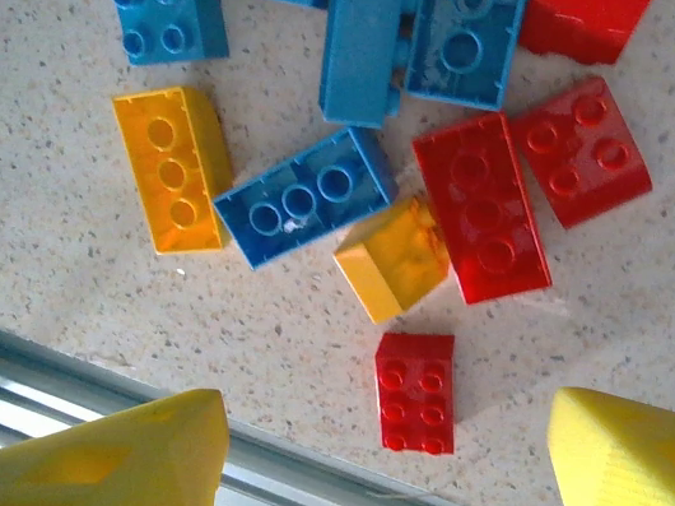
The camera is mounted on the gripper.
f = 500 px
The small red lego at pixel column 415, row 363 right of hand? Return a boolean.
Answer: True
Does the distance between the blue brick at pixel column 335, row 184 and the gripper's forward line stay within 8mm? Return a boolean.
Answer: False
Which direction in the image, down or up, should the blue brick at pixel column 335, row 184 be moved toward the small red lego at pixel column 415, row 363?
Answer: down
